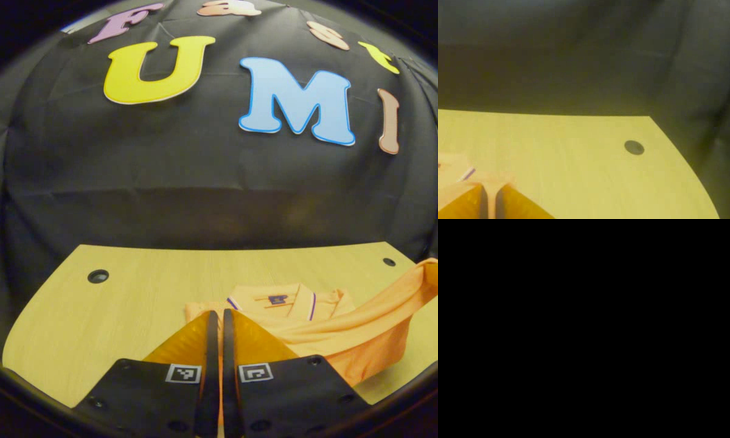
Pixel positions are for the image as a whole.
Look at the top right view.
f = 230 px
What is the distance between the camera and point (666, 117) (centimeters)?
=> 66.2 cm
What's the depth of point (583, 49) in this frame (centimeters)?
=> 51.7 cm
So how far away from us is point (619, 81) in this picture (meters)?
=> 0.594 m
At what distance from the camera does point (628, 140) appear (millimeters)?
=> 537 mm
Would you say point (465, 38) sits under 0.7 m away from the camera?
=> yes
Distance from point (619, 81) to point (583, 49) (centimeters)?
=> 14.6 cm
